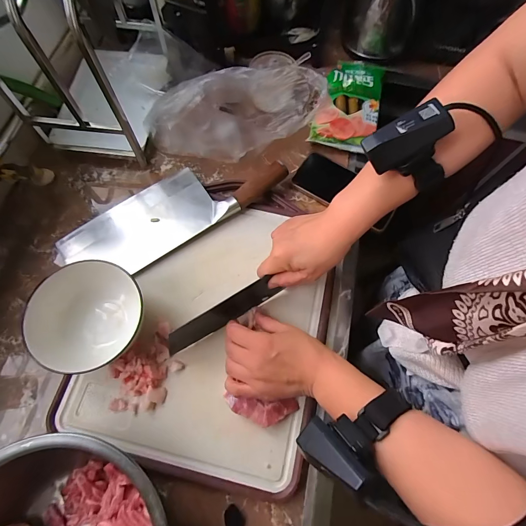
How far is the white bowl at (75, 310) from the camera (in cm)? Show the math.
Edges: (23, 317), (143, 317)
Real span ≈ 14.3 cm
Span in the image = 143 - 23 = 120 px
Focal length ≈ 310 px
Distance from the camera = focal length · real span / span in the image = 310 · 14.3 / 120 = 36.9 cm
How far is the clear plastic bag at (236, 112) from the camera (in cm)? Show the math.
Edges: (152, 141), (326, 80)
Real span ≈ 27.8 cm
Span in the image = √((326 - 152)² + (141 - 80)²) = 184 px
Distance from the camera = focal length · real span / span in the image = 310 · 27.8 / 184 = 46.8 cm
